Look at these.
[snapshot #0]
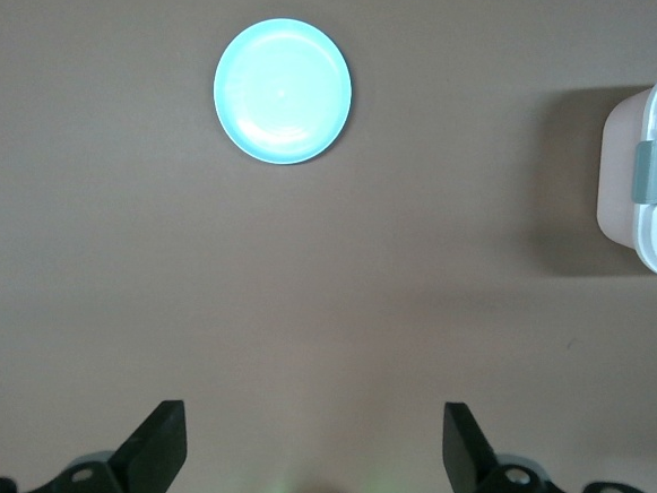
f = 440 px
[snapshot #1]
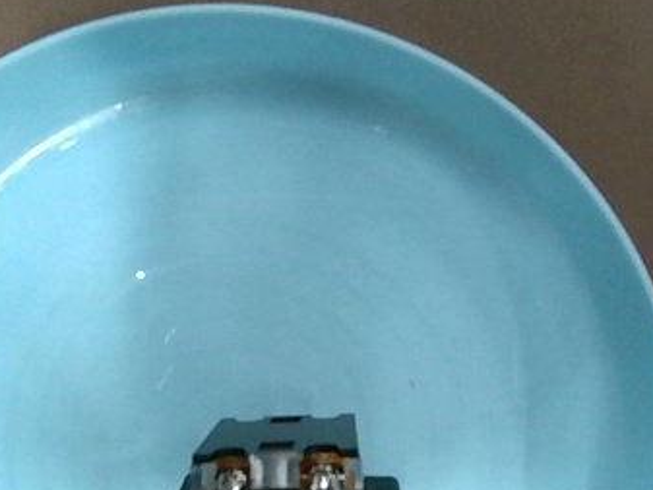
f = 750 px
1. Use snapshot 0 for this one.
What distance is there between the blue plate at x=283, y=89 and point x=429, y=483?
640 mm
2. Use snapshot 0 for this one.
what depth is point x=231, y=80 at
602 mm
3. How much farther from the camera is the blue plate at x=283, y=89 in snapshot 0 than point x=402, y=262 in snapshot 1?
439 mm
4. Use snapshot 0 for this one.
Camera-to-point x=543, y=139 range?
593 mm
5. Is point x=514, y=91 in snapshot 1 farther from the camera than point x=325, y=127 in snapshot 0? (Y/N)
N
